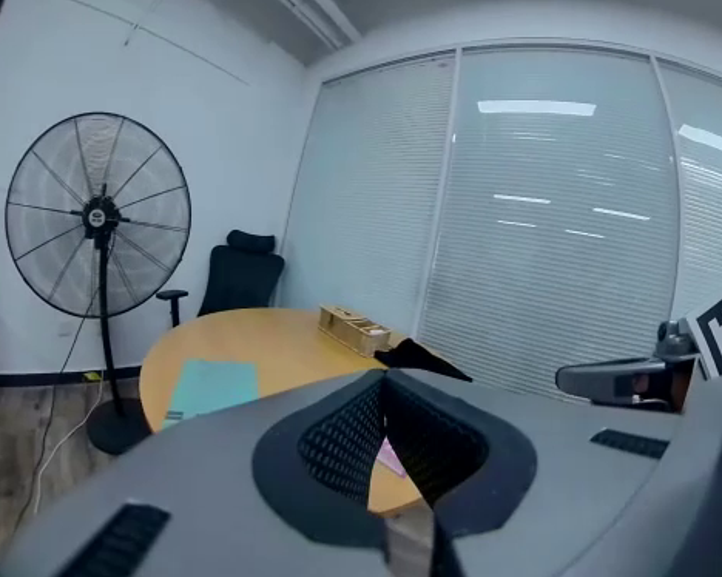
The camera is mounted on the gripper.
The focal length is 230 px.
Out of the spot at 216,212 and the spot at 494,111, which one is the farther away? The spot at 216,212
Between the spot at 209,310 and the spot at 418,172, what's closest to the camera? The spot at 418,172
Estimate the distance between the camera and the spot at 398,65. Approx. 104.2 cm
